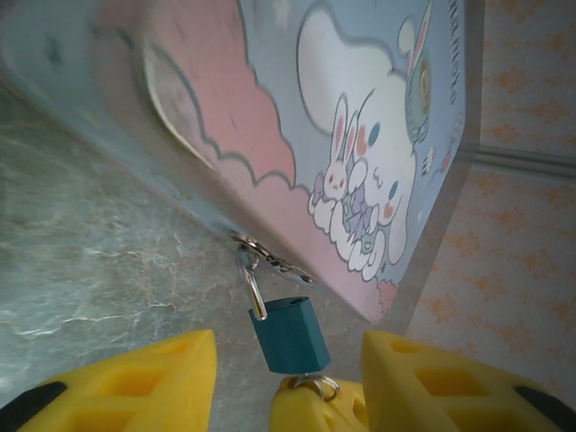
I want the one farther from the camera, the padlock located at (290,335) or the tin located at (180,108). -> the padlock
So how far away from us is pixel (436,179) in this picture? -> 0.186 m
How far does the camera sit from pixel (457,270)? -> 0.694 m
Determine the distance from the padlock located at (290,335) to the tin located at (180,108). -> 0.090 m
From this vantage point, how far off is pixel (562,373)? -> 0.564 m
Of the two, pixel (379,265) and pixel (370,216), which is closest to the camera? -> pixel (370,216)
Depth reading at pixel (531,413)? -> 0.056 m
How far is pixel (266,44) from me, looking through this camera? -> 0.063 m
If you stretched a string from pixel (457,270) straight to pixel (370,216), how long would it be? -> 0.657 m
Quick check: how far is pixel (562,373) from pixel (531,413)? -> 0.688 m
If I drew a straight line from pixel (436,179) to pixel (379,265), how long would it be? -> 0.068 m
